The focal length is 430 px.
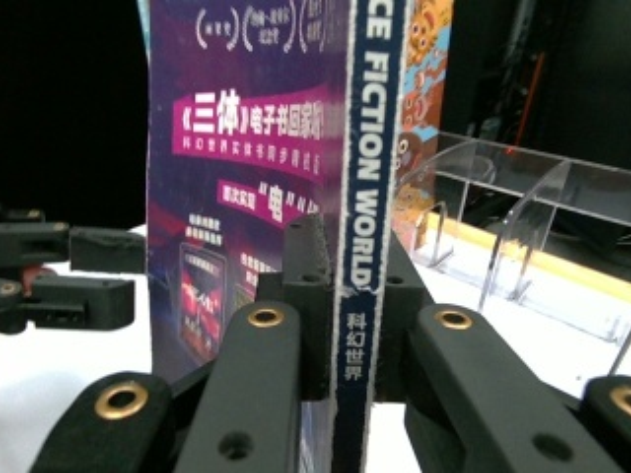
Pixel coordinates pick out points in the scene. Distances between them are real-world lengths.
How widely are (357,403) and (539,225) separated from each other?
32.3cm

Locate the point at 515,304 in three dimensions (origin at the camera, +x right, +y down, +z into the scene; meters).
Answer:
(0.176, 0.060, 0.383)

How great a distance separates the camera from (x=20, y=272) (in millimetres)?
219

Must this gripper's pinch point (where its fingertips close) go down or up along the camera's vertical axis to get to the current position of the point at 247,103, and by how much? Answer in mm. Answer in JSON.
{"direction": "up", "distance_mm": 57}

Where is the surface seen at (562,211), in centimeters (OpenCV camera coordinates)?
(101.0, -10.1, 178.3)

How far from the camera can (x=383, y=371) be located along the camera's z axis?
82mm

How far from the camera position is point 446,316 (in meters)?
0.077

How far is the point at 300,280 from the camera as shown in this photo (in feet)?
0.260

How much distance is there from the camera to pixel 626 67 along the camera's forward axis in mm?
1421

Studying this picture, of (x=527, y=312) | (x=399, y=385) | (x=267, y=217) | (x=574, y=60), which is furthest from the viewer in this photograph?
(x=574, y=60)

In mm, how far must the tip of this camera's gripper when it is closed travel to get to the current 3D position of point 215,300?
93

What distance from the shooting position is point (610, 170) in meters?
0.332

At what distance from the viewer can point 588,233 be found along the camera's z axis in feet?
5.443

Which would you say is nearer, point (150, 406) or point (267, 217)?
point (150, 406)

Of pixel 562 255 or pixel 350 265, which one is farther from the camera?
pixel 562 255

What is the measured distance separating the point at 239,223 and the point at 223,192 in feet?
0.052

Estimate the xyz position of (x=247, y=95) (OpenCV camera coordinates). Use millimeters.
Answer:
(-26, -53, 162)

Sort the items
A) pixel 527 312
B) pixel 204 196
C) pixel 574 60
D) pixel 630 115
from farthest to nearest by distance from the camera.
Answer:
pixel 574 60 > pixel 630 115 > pixel 527 312 > pixel 204 196

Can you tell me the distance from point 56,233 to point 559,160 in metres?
0.362

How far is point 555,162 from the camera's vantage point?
13.93 inches

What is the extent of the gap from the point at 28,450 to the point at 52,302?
142 mm

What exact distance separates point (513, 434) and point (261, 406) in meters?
0.030

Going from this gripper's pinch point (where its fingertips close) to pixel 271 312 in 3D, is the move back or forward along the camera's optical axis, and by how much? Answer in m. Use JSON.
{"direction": "back", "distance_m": 0.039}

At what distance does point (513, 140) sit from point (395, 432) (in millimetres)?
1900

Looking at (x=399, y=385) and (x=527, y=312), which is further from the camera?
(x=527, y=312)

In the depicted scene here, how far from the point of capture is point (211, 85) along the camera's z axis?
0.175 meters

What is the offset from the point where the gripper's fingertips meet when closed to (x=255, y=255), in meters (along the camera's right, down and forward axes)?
(-0.028, 0.001, 0.055)
